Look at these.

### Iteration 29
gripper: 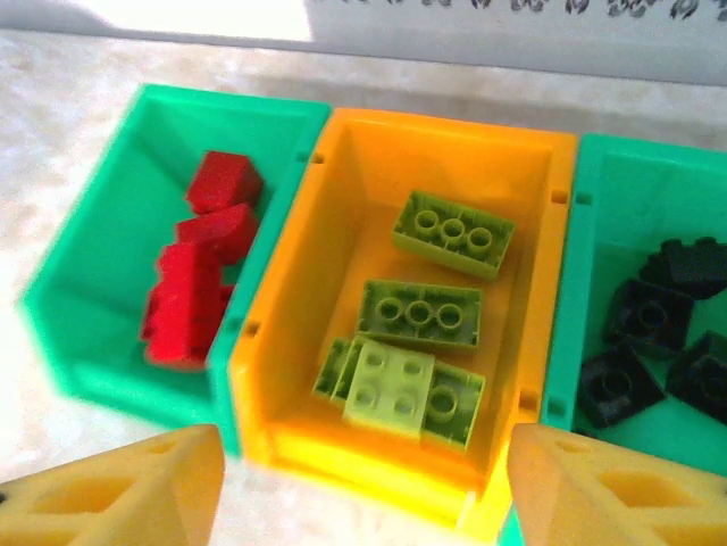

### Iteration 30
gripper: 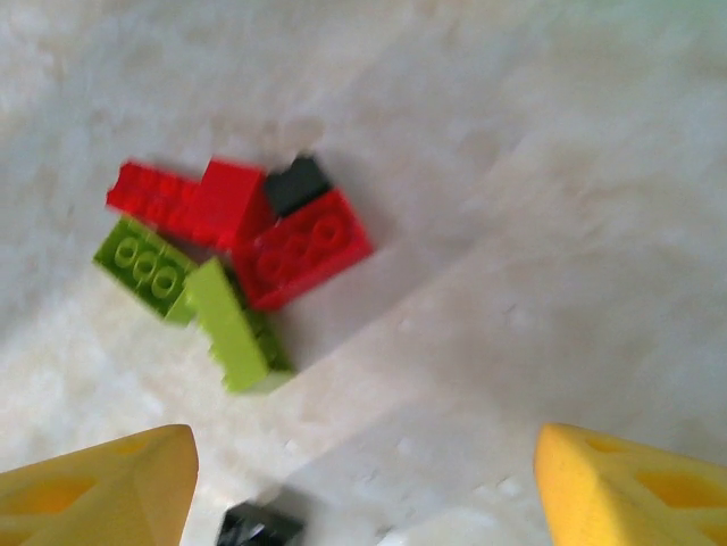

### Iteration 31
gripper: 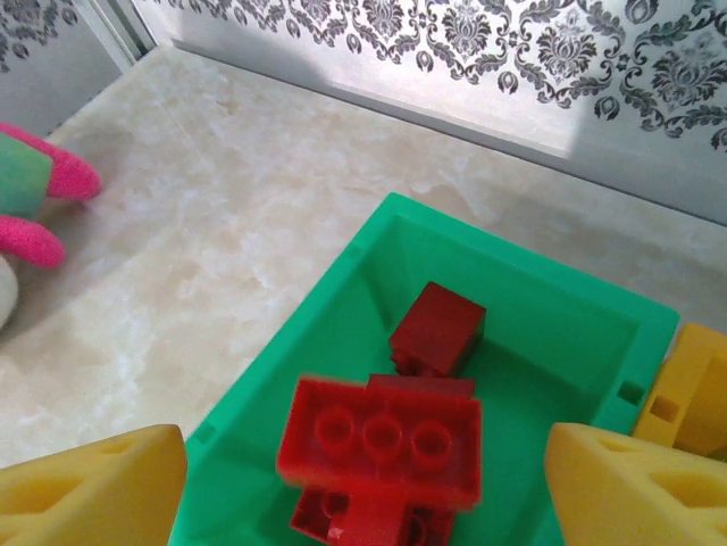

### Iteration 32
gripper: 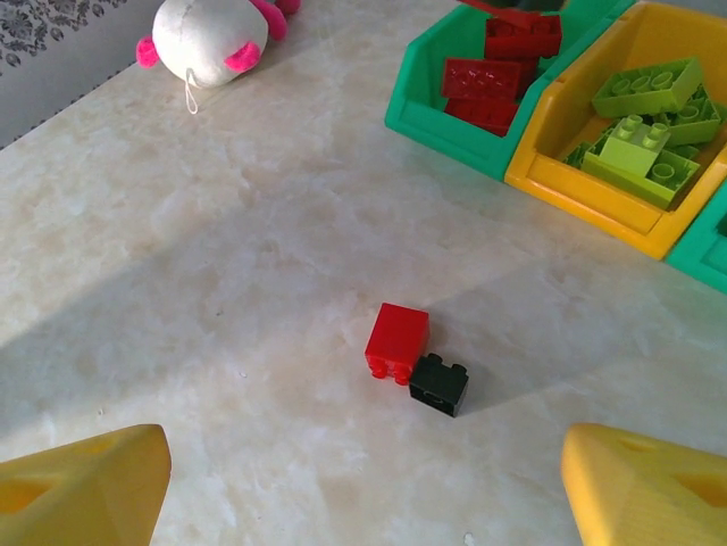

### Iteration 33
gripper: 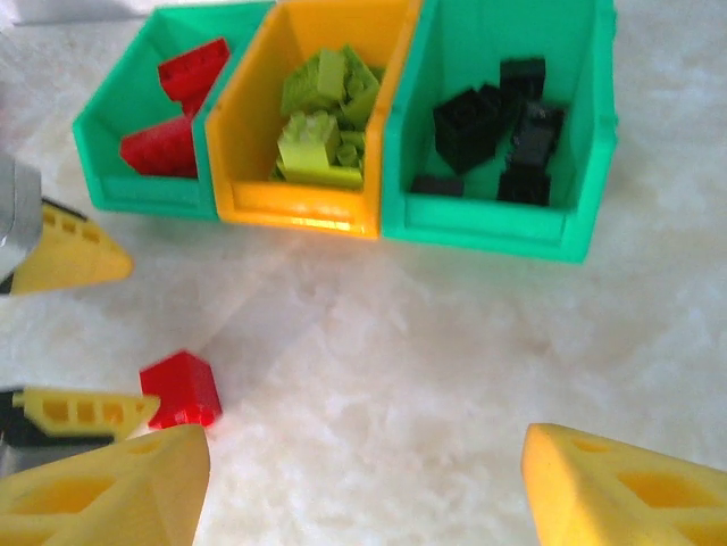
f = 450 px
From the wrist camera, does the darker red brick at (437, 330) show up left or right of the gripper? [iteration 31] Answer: right
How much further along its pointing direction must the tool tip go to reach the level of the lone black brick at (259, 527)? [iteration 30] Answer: 0.055 m
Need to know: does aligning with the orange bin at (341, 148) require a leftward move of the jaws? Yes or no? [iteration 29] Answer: yes
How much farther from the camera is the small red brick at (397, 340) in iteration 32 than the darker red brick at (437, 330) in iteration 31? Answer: 0.072 m
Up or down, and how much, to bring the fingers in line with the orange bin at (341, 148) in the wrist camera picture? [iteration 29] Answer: up: 0.033 m
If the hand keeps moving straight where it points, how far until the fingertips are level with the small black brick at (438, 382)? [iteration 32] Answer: 0.145 m
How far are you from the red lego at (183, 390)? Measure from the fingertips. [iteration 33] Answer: 0.202 m
